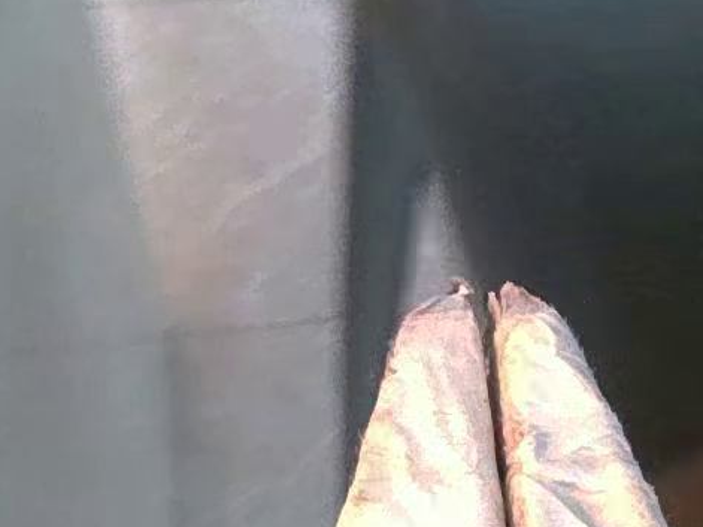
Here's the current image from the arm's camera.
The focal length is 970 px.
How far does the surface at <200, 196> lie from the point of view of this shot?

Roughly 3.8 feet

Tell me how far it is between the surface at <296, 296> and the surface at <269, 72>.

Roughly 1.3 feet

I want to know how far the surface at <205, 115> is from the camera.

Roughly 4.1 feet

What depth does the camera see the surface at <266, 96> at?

Roughly 4.2 feet

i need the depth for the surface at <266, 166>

Roughly 3.9 feet

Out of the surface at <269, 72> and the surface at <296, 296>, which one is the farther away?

The surface at <269, 72>

